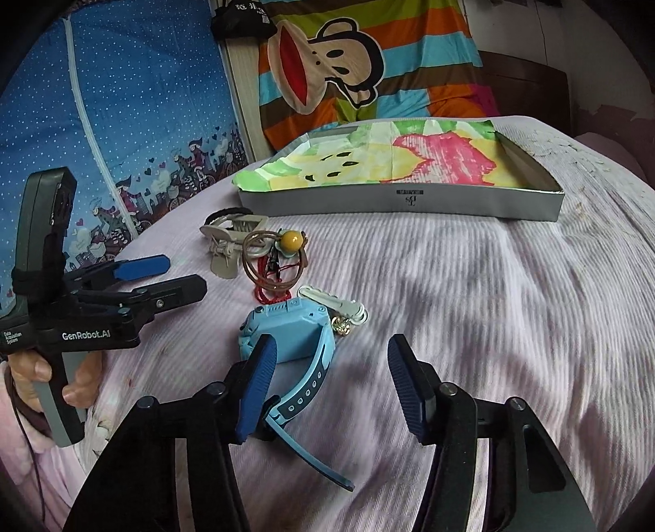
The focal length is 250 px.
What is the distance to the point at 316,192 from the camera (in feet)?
0.739

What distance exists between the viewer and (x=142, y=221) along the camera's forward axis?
705 mm

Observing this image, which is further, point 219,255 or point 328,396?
point 219,255

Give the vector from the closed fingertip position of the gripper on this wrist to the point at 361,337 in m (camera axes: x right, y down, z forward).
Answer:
(0.019, 0.001, 0.023)

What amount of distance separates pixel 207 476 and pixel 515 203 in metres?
0.264

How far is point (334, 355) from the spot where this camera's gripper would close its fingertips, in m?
0.020

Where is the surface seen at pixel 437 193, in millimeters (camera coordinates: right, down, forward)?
(93, -70, 193)

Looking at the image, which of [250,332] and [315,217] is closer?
[250,332]

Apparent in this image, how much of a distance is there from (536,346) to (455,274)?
0.075 meters

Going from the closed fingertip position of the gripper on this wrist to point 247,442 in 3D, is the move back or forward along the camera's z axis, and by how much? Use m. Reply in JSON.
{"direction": "back", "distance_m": 0.024}

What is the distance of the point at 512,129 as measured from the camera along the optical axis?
0.307 m

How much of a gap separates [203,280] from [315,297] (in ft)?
0.266

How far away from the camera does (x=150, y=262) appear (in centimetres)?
19.6

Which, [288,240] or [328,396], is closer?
[328,396]

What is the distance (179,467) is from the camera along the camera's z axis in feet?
0.298

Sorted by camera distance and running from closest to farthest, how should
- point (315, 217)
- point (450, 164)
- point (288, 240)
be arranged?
point (288, 240), point (315, 217), point (450, 164)

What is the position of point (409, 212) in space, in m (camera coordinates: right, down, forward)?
(0.073, -0.058, 0.218)

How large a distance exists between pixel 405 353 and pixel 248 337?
8.7cm

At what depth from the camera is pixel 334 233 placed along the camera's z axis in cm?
21.9

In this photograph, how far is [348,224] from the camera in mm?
224

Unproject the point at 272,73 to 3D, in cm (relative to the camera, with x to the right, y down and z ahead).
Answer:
(-33.0, -118.2, 108.5)

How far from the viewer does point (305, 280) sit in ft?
0.640

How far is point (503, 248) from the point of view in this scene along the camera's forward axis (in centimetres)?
15.5

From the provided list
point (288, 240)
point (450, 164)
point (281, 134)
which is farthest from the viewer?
point (281, 134)

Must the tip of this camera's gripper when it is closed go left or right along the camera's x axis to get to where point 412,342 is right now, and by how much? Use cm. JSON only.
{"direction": "right", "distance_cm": 4.7}

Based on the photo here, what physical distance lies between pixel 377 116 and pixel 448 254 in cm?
119.7

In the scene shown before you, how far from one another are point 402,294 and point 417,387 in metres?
0.092
